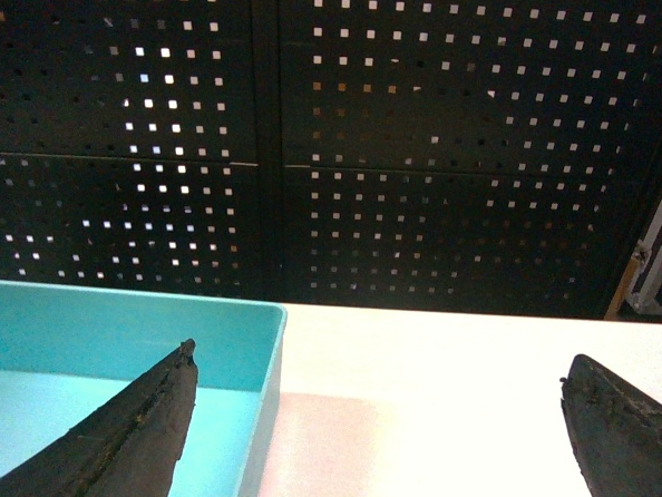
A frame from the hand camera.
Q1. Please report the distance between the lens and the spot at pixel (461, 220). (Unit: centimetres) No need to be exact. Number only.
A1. 77

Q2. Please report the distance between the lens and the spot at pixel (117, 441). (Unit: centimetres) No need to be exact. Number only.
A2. 7

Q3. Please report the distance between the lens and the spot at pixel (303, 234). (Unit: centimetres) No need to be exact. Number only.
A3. 79

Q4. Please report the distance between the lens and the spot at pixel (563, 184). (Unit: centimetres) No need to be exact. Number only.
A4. 74

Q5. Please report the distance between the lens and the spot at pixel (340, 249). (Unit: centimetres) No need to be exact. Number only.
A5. 80

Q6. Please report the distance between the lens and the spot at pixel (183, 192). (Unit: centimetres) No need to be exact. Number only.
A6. 76

